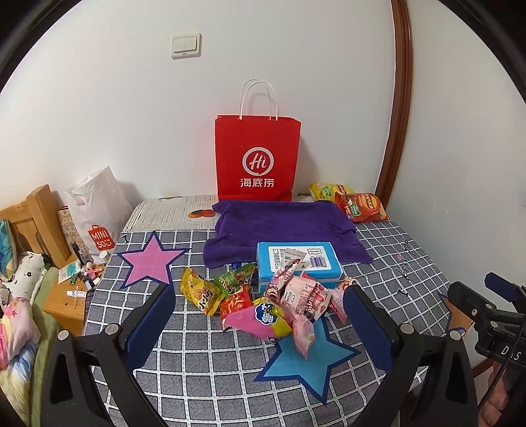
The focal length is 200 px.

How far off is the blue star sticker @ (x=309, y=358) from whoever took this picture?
About 261 millimeters from the camera.
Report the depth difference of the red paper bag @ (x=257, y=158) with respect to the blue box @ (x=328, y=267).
Depth difference is 165 millimeters.
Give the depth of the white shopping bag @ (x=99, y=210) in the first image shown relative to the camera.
I'd say 475 millimeters.
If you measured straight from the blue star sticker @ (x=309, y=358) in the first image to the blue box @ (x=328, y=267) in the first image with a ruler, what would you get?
Looks like 169 millimeters.
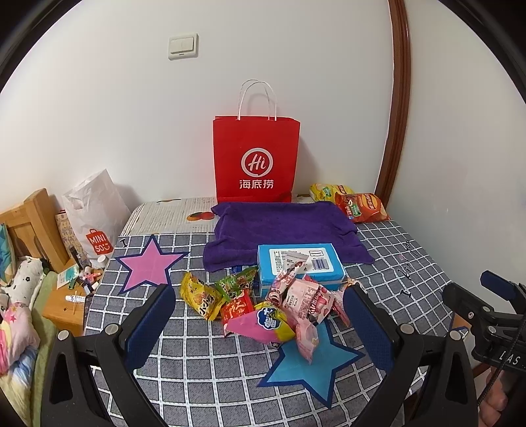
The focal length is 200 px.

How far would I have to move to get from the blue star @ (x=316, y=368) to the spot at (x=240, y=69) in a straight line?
Just about 729 millimeters.
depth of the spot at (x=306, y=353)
Estimated at 247 millimeters.
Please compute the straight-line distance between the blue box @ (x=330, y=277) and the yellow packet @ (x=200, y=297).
About 231 millimeters apart.
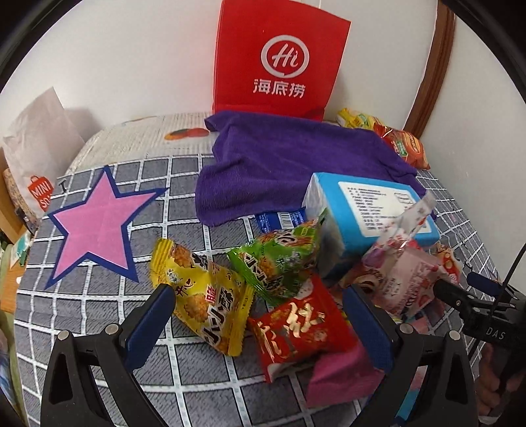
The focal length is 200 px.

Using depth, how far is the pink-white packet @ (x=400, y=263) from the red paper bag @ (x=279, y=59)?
About 342 millimeters apart.
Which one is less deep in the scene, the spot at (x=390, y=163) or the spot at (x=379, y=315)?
Going with the spot at (x=379, y=315).
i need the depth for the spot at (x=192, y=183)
It's about 234 millimeters away.
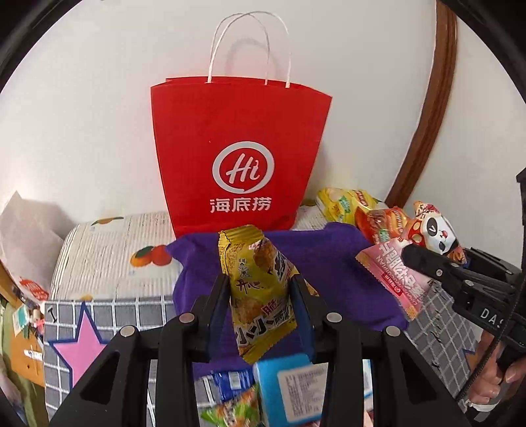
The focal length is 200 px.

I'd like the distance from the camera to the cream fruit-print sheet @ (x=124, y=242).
Maybe 332 millimeters.
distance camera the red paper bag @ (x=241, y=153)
Around 246 millimeters.
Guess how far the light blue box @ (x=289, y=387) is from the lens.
Close to 162 millimeters.
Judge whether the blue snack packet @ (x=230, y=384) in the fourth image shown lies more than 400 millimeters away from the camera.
No
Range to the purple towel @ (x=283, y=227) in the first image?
It's 548 millimeters away.
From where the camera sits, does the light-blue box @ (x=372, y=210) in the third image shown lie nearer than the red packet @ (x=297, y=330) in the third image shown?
No
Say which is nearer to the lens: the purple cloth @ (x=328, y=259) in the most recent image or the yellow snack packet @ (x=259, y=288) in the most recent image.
The yellow snack packet.
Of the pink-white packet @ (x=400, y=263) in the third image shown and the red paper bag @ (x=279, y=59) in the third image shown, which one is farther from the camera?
Probably the red paper bag.
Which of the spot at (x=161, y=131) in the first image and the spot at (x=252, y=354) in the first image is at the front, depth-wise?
Should be the spot at (x=252, y=354) in the first image.
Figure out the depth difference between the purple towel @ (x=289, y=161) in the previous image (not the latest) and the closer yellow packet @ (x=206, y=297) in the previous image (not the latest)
About 167 millimeters further away.
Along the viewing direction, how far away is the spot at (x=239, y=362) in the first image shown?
It's 253 millimeters away.
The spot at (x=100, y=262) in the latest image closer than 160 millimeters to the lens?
No
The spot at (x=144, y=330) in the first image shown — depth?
About 70 millimeters from the camera.
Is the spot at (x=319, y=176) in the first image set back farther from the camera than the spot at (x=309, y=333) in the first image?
Yes
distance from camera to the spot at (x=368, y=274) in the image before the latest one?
137 millimeters, roughly.
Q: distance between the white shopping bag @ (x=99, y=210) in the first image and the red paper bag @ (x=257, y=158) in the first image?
Around 506 millimeters, point to point.
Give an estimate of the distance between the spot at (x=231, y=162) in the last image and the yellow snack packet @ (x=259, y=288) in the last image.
Looks like 195 millimeters.
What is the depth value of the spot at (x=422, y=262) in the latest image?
Maybe 116 millimeters.
